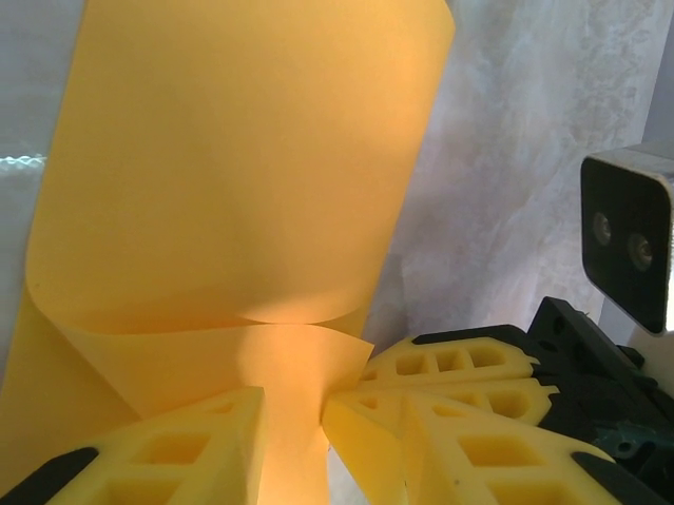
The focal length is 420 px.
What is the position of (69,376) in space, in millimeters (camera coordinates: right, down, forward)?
(-50, 23, 75)

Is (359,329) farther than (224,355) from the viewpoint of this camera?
Yes

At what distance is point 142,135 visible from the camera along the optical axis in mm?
76

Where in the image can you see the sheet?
(232, 158)

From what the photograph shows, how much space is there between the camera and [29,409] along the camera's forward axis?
7.2cm

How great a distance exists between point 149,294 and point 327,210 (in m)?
0.05

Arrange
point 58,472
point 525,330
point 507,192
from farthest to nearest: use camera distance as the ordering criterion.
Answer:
point 525,330, point 507,192, point 58,472

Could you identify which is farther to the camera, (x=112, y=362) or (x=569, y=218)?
(x=569, y=218)

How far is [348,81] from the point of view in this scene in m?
0.11

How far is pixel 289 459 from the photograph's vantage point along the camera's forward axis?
0.12m

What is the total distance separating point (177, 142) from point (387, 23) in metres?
0.07

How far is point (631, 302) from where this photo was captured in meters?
0.10

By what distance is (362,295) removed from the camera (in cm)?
13.6

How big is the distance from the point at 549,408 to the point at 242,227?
80mm

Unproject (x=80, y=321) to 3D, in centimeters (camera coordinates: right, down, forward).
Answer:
(-4.7, 1.3, 7.5)

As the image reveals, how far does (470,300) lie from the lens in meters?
0.20

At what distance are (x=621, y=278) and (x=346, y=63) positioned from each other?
89 millimetres

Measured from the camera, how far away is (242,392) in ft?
0.28
